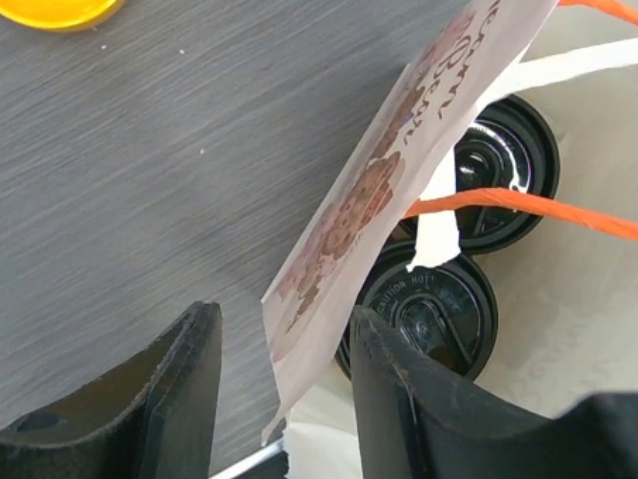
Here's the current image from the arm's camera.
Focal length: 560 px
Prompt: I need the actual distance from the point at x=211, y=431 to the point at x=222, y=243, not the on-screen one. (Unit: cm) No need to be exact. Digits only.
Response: 29

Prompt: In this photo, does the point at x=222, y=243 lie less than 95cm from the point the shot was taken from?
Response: Yep

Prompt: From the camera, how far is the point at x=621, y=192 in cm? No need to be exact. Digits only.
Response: 28

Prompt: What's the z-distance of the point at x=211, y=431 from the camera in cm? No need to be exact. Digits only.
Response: 13

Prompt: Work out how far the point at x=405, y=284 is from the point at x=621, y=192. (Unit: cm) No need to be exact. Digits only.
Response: 12

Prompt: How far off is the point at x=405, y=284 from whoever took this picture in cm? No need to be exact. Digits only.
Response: 28

